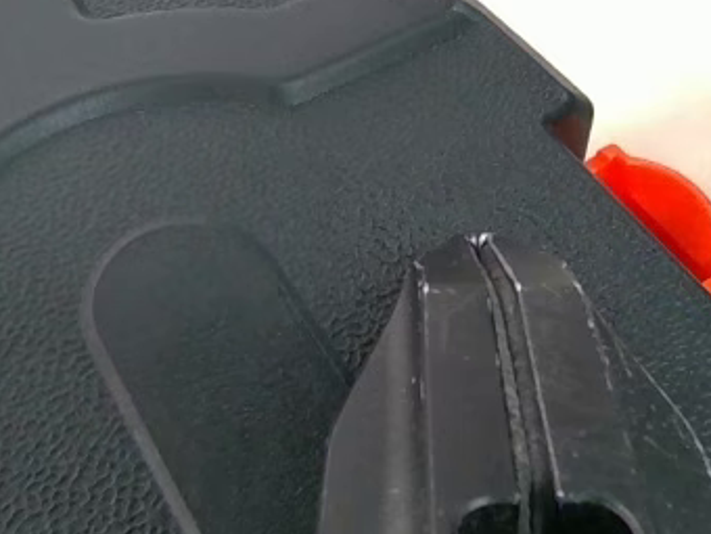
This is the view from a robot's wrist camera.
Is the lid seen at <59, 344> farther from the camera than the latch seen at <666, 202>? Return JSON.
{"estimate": false}
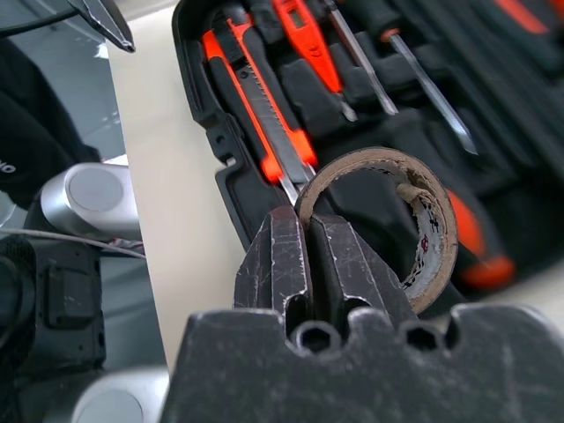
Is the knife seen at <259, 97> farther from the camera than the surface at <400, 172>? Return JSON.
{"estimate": true}
